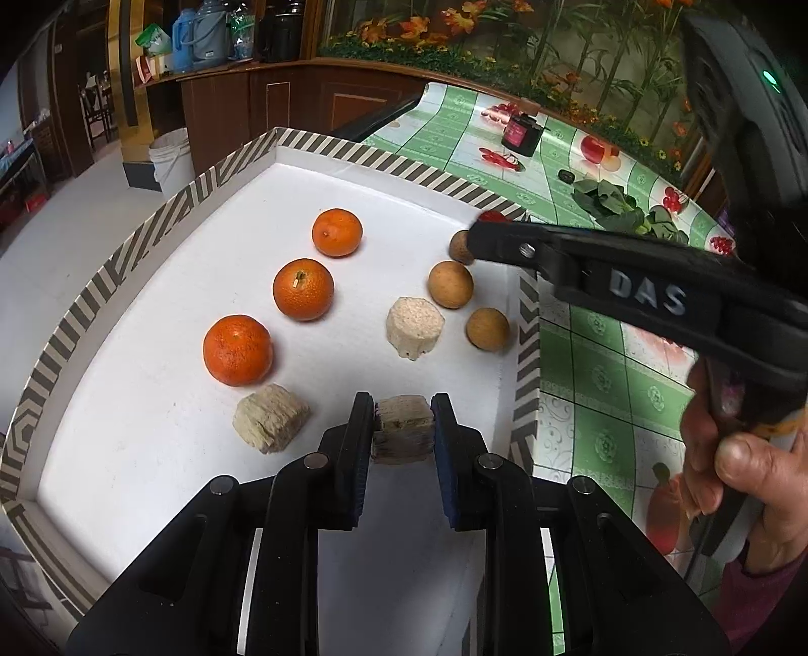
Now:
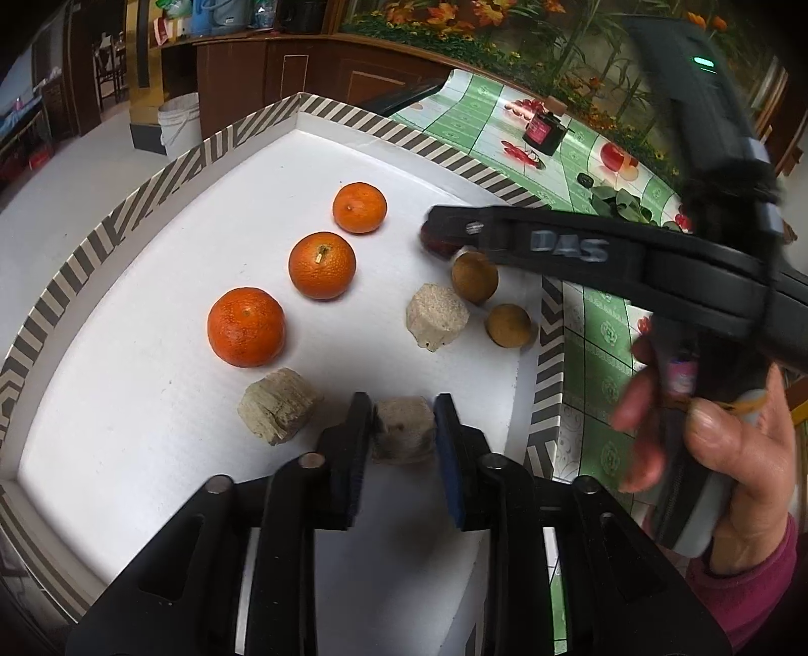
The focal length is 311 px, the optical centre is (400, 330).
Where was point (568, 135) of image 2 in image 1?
[546, 134]
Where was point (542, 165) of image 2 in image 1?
[521, 167]
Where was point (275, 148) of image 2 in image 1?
[258, 182]
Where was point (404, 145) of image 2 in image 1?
[378, 167]
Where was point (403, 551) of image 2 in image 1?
[394, 548]
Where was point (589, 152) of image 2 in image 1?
[569, 148]
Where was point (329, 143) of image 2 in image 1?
[307, 173]
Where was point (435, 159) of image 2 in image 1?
[408, 177]
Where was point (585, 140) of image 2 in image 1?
[564, 136]
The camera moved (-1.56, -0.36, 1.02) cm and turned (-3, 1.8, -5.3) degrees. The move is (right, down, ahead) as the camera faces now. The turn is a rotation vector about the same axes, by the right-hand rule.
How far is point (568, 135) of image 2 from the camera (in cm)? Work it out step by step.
Match in image 1: (546, 134)
Lens distortion: too large to triangulate
Depth ~ 42.6 cm
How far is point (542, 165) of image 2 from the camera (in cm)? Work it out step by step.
Match in image 1: (521, 167)
Lens distortion: too large to triangulate
Depth ~ 35.2 cm
